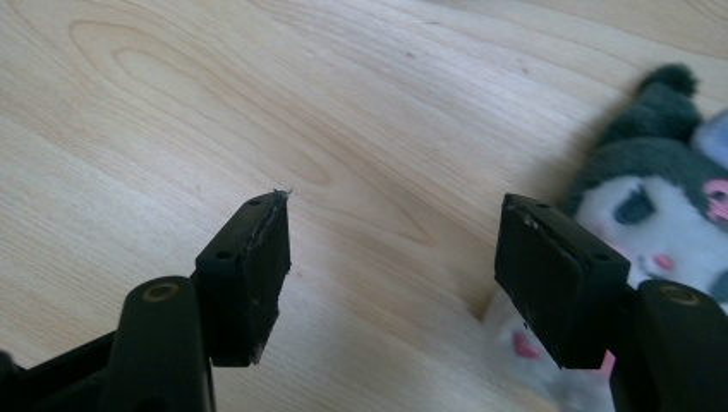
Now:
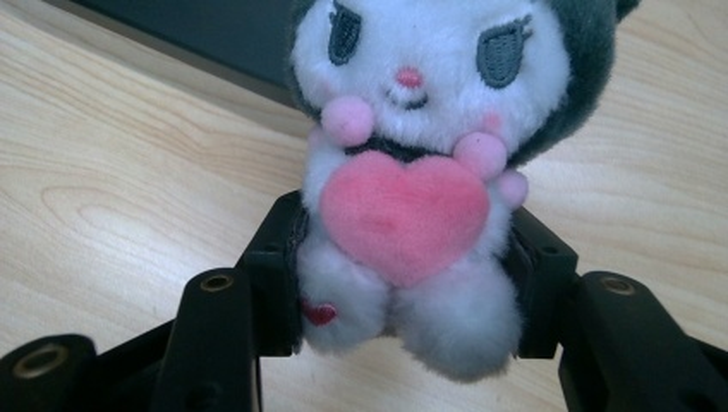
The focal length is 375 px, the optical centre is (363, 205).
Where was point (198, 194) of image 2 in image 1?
[263, 51]
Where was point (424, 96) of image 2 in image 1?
moved
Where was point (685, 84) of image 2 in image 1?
out of view
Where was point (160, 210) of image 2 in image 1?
[214, 65]
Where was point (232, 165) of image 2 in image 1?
[310, 18]
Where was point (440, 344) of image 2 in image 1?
moved
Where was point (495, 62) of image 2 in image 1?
moved
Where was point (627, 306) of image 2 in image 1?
on the gripper
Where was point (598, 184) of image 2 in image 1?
out of view
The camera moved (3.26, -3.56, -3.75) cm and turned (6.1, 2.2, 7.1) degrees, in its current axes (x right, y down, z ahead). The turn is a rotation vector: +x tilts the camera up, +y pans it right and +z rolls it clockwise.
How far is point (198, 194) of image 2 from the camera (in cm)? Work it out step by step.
In image 1: (263, 51)
Lens distortion: small
With the camera's turn undone = (263, 51) rotated by (-6.1, -2.2, -7.1) degrees = (236, 108)
Shift in y = 108 − 194 = -86 px
Pixels from centre = 108 − 205 = -97 px
Depth = (focal length × move down − pixels from centre × move ahead) / shift = (375 × (-3.56) − (-97) × (-3.75)) / (-86) = (-1335 − 363.75) / (-86) = -1698.75 / (-86) = 19.8 cm
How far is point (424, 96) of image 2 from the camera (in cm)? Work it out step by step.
In image 1: it moved, so can't triangulate
Depth by eye ≈ 6.7 cm
